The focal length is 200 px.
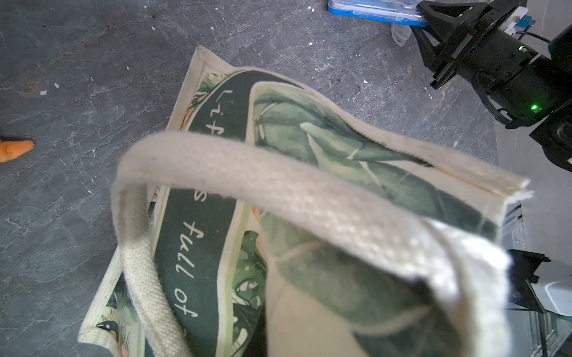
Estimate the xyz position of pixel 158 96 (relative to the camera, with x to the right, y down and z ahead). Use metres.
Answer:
(-0.164, -0.092, 0.259)

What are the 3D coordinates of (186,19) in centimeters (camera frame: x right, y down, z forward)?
(-13.1, -19.1, 26.6)

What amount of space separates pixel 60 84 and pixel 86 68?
0.031 meters

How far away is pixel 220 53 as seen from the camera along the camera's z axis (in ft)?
0.926

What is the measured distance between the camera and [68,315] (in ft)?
0.778

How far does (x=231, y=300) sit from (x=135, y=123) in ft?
0.807

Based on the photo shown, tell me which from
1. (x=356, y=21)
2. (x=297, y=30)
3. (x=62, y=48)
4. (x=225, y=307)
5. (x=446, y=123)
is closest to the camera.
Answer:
(x=225, y=307)

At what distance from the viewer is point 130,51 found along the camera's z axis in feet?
0.810

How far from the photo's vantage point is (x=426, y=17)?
0.269 meters

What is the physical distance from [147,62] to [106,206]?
0.579 feet

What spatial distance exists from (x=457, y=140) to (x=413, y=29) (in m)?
0.297

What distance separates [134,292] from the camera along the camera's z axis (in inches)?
4.56

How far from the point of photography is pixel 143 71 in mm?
252

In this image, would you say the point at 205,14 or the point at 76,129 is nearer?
the point at 76,129

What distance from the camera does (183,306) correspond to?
12.3cm

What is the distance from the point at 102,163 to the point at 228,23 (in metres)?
0.239

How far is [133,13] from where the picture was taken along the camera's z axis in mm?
247

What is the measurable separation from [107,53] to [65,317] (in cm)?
29.9

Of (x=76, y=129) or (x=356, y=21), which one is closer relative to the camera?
(x=76, y=129)

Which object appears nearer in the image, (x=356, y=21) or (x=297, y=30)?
(x=297, y=30)

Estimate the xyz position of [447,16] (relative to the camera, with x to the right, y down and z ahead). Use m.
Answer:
(0.207, -0.186, 0.253)

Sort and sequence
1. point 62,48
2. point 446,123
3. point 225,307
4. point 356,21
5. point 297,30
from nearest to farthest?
point 225,307 < point 62,48 < point 297,30 < point 356,21 < point 446,123

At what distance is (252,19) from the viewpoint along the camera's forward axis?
0.295 meters
